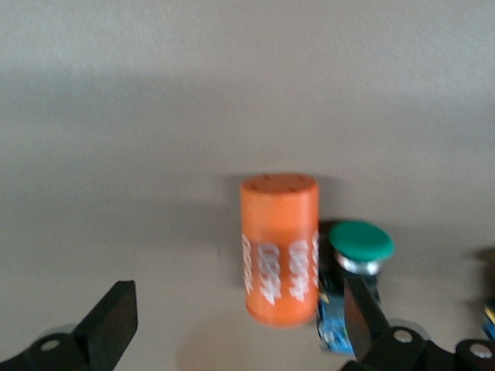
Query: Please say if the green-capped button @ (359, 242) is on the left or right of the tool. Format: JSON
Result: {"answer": "right"}
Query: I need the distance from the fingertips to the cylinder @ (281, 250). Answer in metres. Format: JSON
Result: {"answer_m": 0.040}
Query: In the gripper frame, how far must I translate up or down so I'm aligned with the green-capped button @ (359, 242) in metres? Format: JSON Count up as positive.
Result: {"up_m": 0.004}
